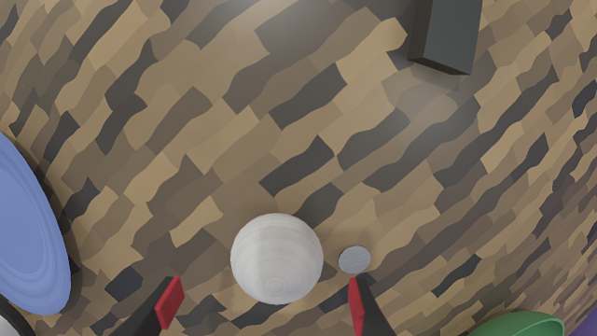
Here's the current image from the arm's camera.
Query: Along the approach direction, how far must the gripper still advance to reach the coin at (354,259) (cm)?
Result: 9.1 cm in the pointing direction.
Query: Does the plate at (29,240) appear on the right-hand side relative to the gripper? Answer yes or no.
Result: no
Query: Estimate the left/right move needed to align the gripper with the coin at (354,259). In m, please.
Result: Roughly 0.054 m right for the coin at (354,259).
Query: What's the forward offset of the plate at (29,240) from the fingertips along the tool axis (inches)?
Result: That'd be 2.9 in.
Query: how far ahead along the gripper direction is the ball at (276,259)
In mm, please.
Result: 37 mm from the fingertips.
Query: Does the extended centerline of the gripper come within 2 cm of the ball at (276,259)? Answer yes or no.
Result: yes
